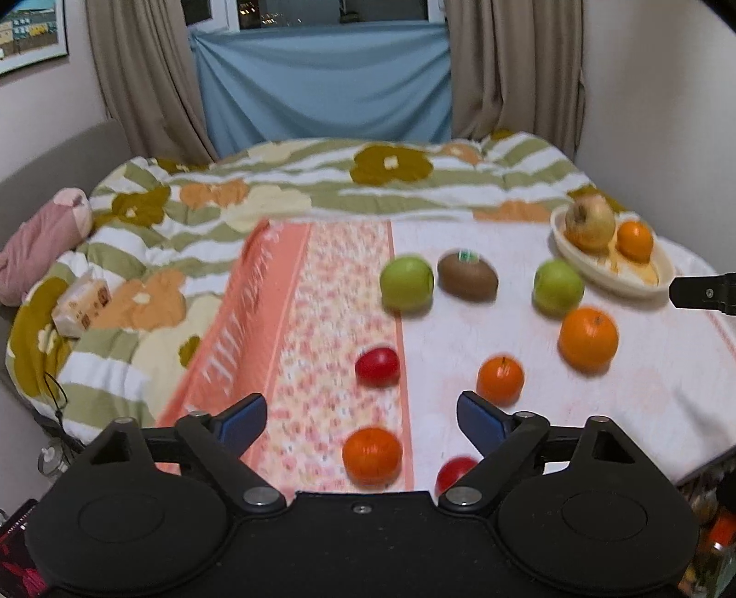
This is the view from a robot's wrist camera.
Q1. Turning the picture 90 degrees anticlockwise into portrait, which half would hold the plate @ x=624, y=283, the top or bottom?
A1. top

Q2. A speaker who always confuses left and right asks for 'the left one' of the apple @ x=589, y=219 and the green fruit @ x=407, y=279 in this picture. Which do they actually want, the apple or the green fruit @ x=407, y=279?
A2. the apple

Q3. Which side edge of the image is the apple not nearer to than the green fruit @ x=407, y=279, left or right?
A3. left

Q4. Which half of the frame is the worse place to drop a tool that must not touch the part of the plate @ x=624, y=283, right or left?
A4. right

